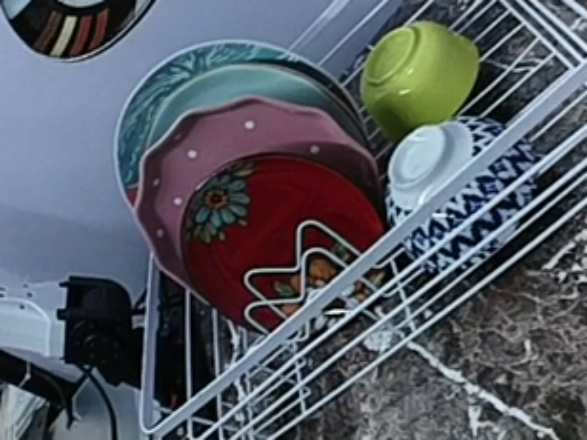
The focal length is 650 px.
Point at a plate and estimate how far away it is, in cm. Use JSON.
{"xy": [244, 214], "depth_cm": 48.3}
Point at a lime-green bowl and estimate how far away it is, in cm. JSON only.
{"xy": [422, 69], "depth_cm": 50.6}
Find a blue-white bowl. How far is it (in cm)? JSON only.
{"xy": [435, 151], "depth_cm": 41.0}
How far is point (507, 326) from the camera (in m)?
0.401
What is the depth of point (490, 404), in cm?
37.9
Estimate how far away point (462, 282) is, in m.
0.450
